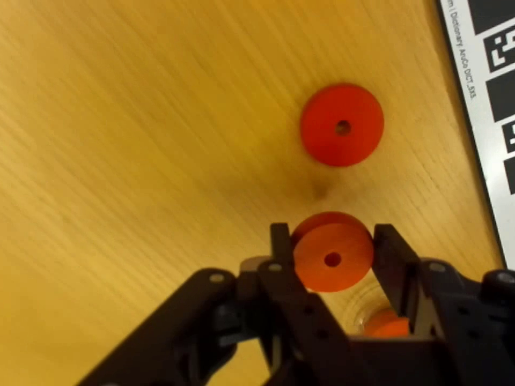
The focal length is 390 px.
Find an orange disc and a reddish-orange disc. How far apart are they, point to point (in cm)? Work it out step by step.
Orange disc: pixel (335, 250), depth ≈ 16.3 cm
Reddish-orange disc: pixel (342, 119), depth ≈ 17.0 cm
Offset across the image ≈ 5.6 cm
Depth offset = 17.0 − 16.3 = 0.7 cm
Total distance = √(offset across the image² + depth offset²) = √(5.6² + 0.7²) = 5.6 cm
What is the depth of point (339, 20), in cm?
16.2
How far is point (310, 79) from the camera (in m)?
0.172
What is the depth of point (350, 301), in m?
0.226
